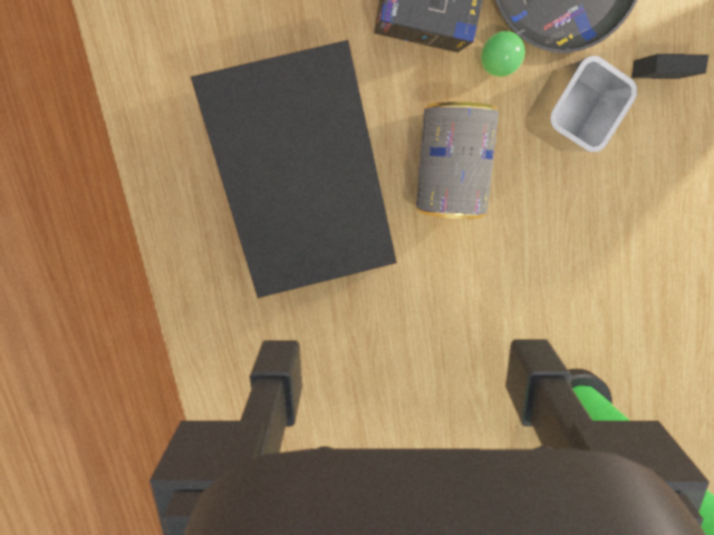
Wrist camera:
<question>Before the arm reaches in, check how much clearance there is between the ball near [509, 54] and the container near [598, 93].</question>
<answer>4.1 centimetres</answer>
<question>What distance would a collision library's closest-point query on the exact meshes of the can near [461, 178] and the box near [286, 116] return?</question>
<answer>3.7 centimetres</answer>
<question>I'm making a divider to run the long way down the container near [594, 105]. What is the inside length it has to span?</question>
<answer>6.8 centimetres</answer>
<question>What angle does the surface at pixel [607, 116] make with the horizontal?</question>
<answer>90°</answer>
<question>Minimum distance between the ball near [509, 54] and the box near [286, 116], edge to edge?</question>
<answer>13.7 centimetres</answer>
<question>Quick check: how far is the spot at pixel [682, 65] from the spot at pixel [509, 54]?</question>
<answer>18.5 centimetres</answer>
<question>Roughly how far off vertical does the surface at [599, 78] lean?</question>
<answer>0°</answer>
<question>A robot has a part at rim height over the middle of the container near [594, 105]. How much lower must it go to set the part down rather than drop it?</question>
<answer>5.5 centimetres</answer>
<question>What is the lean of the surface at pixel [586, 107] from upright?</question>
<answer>89°</answer>
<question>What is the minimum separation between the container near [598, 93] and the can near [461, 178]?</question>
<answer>4.8 centimetres</answer>
